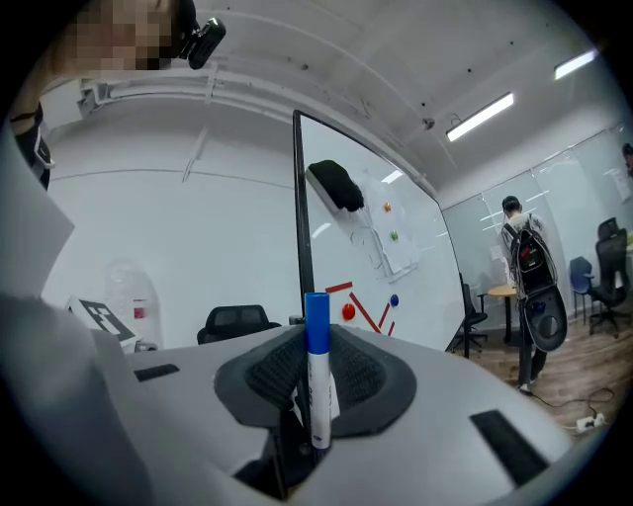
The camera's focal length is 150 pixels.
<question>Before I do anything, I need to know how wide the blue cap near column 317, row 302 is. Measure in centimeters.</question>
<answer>1.7 cm.</answer>
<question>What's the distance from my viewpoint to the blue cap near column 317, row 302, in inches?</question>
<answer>4.0 in.</answer>
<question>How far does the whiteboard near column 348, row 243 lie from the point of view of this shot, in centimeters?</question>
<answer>31.3 cm.</answer>
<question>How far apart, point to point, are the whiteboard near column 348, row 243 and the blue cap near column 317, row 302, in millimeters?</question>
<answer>228 mm.</answer>
